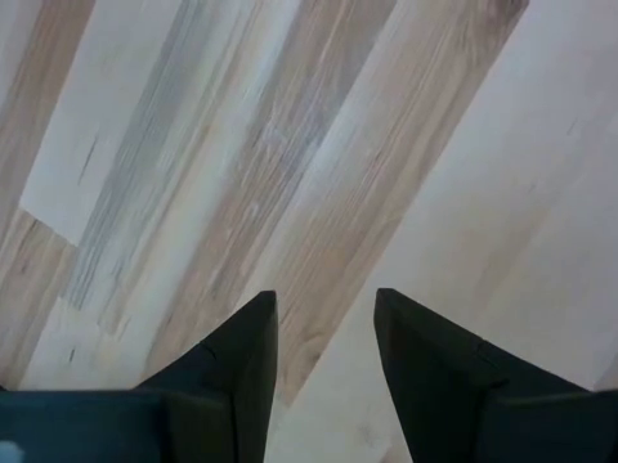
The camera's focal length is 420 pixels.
Q: Which is nearer to the camera, would you say: the spot at pixel (153, 349) or the spot at pixel (349, 107)?
A: The spot at pixel (349, 107)
Q: How much is the distance from the spot at pixel (71, 311) to the spot at pixel (259, 251)? A rough figure will do.
A: 11 cm
Q: If I'm looking through this camera, how far away is the spot at pixel (71, 311)? A rough figure will do.
A: 21 cm
Q: For this image, determine the depth of the spot at pixel (497, 34). A rough figure will do.
A: 16 cm
